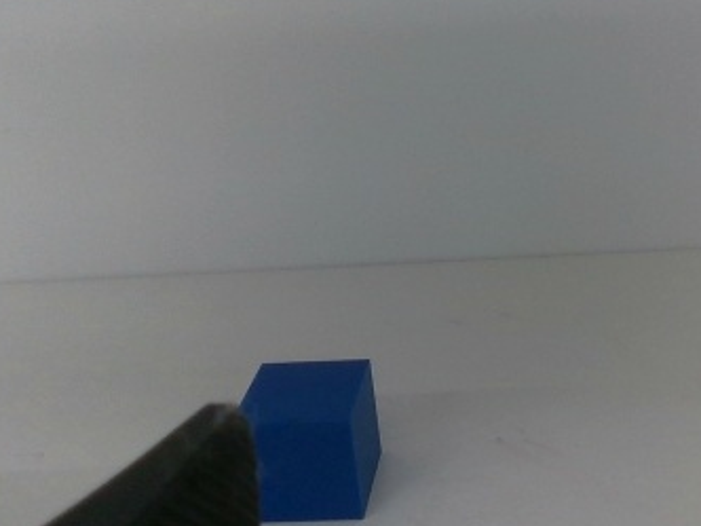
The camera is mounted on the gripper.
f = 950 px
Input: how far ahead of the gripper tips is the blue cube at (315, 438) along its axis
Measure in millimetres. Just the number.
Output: 238
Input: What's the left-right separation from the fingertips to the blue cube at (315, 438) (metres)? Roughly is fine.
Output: left: 0.07
